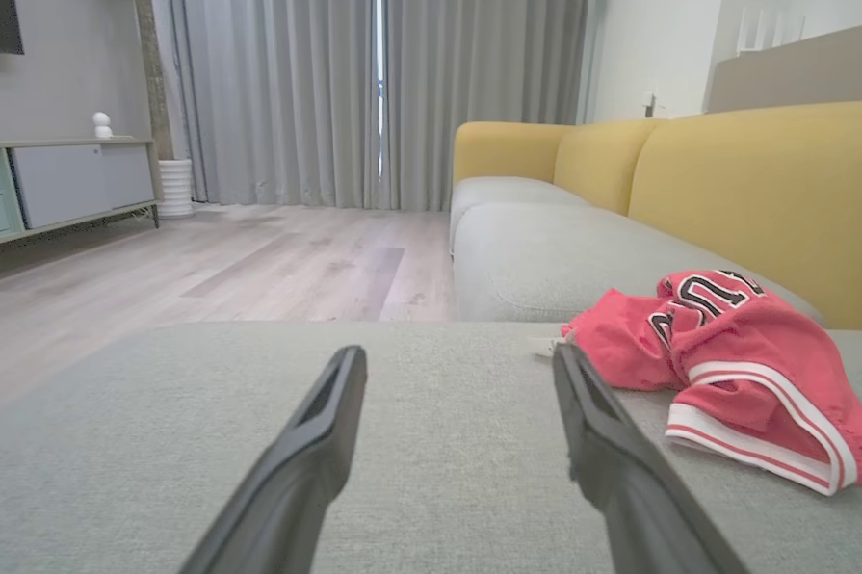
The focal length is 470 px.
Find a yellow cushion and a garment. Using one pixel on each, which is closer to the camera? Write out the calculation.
Yellow cushion: at (599, 148), depth ≈ 204.1 cm
Garment: at (715, 341), depth ≈ 31.0 cm
Depths: 31.0 < 204.1
Closer: garment
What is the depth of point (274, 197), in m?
3.763
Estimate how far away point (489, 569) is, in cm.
22.0
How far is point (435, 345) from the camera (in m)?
0.441
